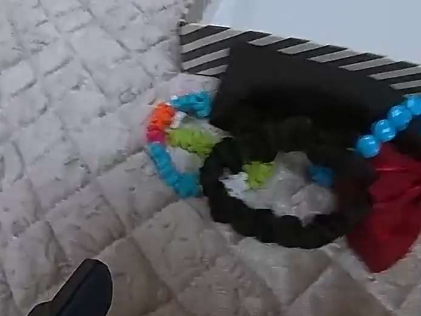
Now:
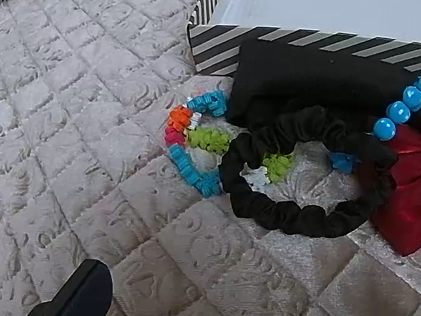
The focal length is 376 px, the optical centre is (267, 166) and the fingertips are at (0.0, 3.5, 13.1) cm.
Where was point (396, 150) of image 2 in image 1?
[377, 168]
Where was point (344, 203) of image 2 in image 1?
[321, 216]
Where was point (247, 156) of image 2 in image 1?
[229, 160]
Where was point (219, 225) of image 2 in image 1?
[195, 228]
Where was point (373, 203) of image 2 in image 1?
[350, 218]
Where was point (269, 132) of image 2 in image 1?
[253, 138]
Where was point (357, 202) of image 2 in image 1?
[334, 216]
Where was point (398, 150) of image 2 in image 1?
[379, 168]
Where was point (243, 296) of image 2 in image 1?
[215, 302]
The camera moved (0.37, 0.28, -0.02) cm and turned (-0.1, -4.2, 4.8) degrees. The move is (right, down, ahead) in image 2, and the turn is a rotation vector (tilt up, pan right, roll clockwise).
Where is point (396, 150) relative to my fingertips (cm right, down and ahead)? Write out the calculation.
In image 1: (377, 168)
Lens distortion: too large to triangulate
Estimated depth ≈ 15.5 cm
Right of the camera ≈ 5.6 cm
Down from the camera ≈ -0.7 cm
Offset = (right, down, depth) - fingertips = (5.6, -0.7, 15.5) - (0.0, 3.5, 13.1) = (5.6, -4.2, 2.4) cm
Between the fingers? no
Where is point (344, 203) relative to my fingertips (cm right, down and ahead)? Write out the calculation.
In image 1: (321, 216)
Lens distortion: small
With the camera's turn undone = (321, 216) rotated by (0.1, 4.2, -4.8) degrees = (353, 210)
Parallax in x = 353 - 344 = 9 px, too small to triangulate
Estimated depth ≈ 15.3 cm
Right of the camera = (x - centre x) * depth / focal length = (344 - 267) * 15.3 / 376 = 3.1 cm
Down from the camera = (y - centre y) * depth / focal length = (203 - 166) * 15.3 / 376 = 1.5 cm
Offset = (right, down, depth) - fingertips = (3.1, 1.5, 15.3) - (0.0, 3.5, 13.1) = (3.1, -2.0, 2.2) cm
Between the fingers? no
